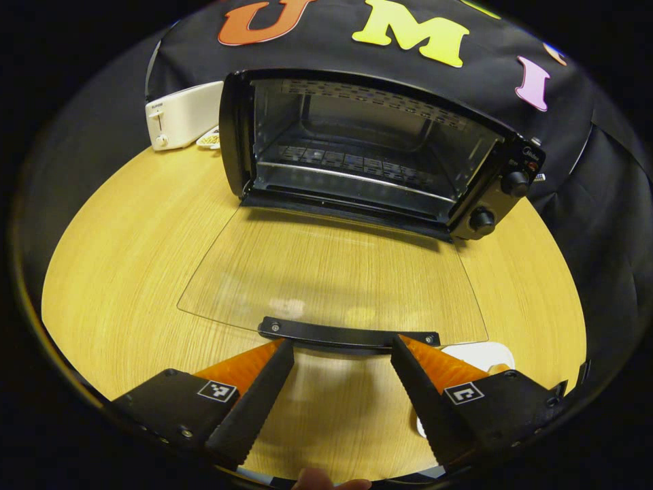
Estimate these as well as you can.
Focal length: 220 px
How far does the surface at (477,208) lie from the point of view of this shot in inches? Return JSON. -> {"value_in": 7.7}
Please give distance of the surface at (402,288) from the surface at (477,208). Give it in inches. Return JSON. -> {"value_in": 5.2}
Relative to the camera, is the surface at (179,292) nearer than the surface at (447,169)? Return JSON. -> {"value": true}
